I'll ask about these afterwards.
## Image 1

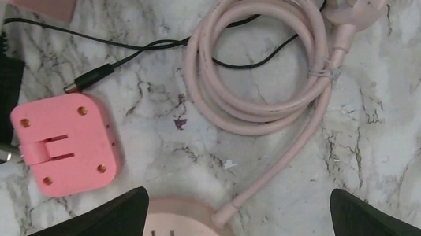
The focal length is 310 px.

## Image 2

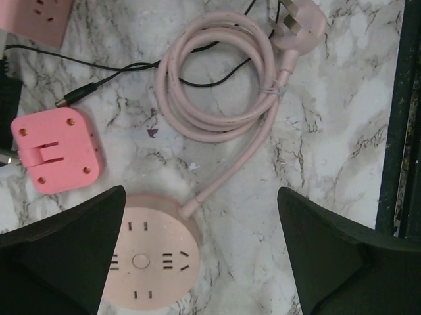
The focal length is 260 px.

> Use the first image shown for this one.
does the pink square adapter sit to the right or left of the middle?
left
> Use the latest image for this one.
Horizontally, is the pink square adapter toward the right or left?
left
